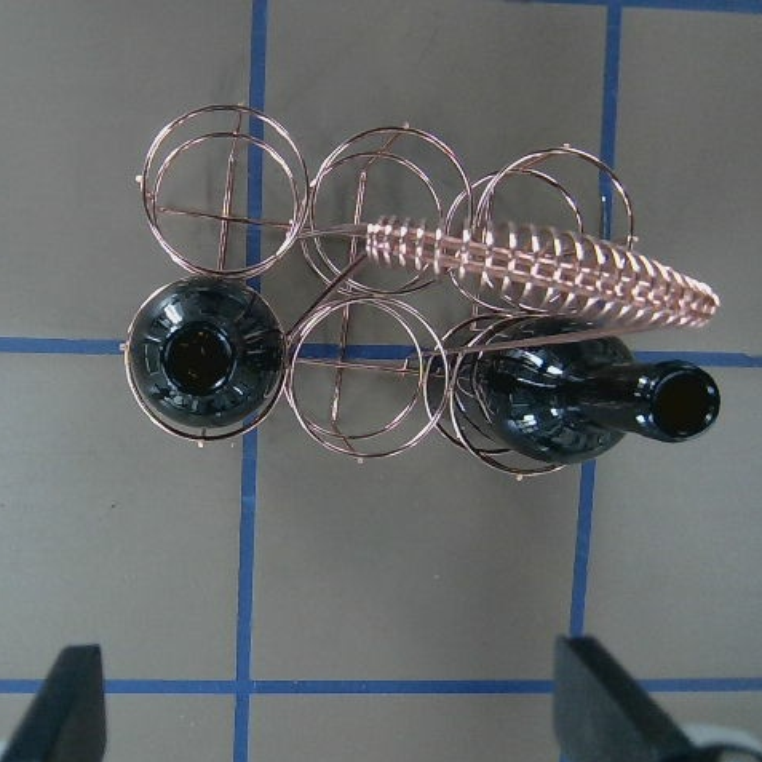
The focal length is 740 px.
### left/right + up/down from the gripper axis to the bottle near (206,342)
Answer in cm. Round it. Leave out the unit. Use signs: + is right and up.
(-3, 6)

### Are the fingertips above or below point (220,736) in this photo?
above

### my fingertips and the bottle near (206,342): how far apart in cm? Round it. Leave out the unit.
12

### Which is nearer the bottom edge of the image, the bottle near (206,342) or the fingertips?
the fingertips

